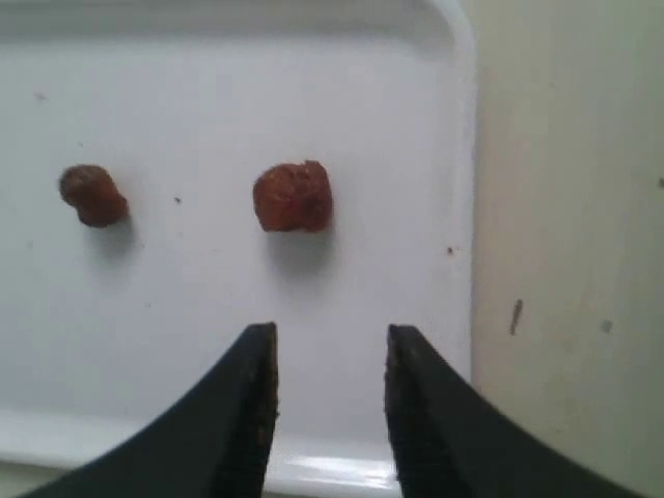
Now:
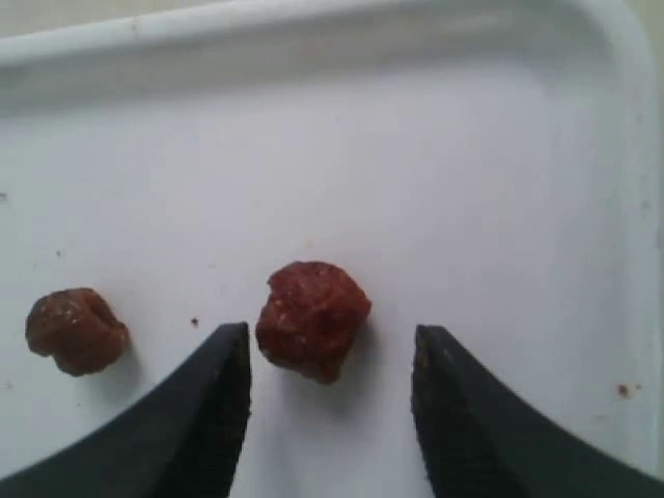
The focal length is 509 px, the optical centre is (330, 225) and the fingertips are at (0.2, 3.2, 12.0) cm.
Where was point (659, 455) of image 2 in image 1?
[470, 313]
